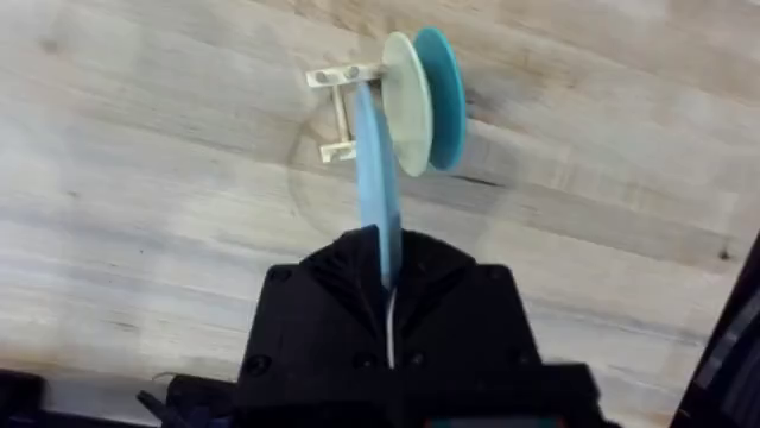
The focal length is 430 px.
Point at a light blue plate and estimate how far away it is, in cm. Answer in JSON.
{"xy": [431, 43], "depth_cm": 33.0}
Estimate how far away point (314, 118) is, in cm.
41.3
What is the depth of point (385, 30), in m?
0.402
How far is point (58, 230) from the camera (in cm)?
41.0
